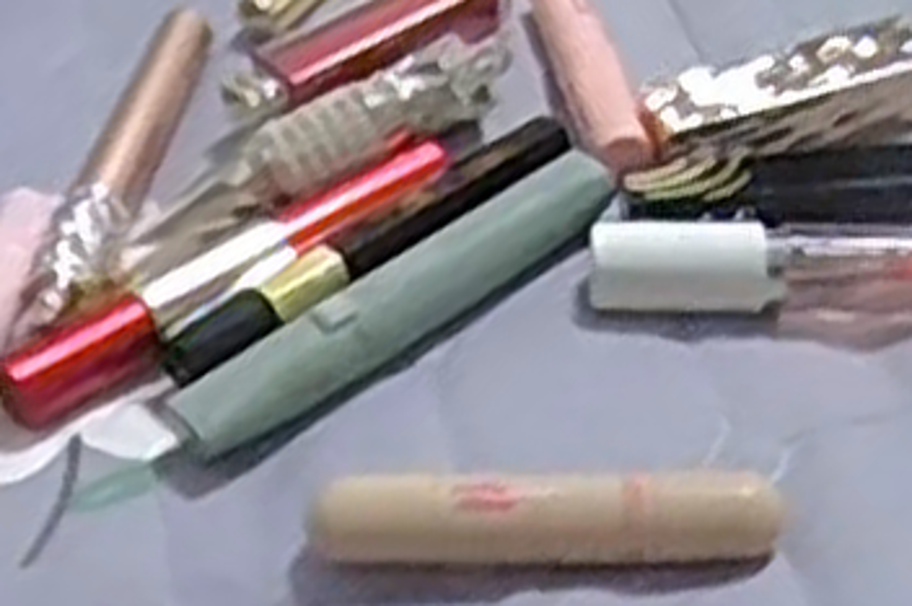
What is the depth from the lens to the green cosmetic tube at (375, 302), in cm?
47.4
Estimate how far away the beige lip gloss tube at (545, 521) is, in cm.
43.0
